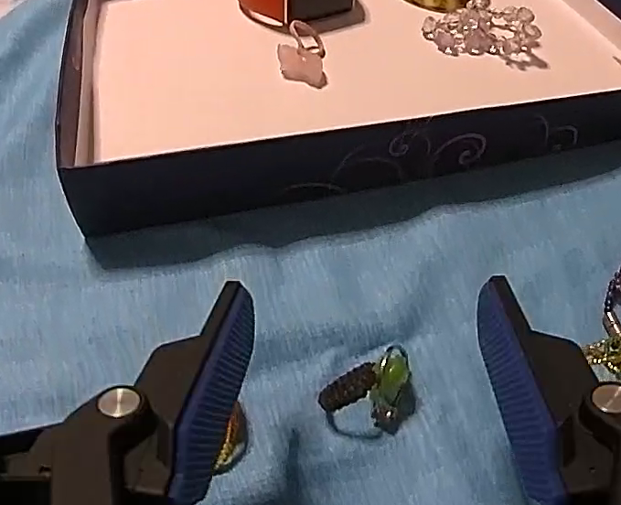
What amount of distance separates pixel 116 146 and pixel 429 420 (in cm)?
15.2

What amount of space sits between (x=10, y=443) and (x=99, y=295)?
0.094 meters

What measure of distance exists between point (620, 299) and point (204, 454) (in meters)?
0.155

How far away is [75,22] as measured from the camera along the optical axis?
8.53 inches

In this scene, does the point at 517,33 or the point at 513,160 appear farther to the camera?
the point at 517,33

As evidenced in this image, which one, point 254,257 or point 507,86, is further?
point 507,86

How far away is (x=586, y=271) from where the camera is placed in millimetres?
184

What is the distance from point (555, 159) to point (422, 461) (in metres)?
0.142

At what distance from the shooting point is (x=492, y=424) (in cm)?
15.0

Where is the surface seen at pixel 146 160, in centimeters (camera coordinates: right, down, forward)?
(-5.0, -2.6, 16.4)

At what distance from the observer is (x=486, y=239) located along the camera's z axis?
192 mm

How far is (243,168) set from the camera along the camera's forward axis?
17.8 cm

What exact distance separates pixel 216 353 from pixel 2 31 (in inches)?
9.77

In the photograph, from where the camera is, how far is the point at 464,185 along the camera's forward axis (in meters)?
0.207

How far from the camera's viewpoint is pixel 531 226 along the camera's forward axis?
19.6 centimetres

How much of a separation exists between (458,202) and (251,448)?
0.115 metres

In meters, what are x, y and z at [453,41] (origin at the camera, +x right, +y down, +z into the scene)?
(0.072, -0.105, 0.263)

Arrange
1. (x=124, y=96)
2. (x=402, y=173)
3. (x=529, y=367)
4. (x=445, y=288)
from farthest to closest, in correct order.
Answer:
(x=124, y=96) → (x=402, y=173) → (x=445, y=288) → (x=529, y=367)

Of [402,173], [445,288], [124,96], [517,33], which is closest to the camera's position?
[445,288]

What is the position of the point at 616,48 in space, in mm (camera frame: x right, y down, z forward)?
(181, -115, 282)

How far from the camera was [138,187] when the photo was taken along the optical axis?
172mm

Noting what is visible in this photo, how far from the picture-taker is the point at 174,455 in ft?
0.251

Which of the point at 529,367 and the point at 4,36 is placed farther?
the point at 4,36
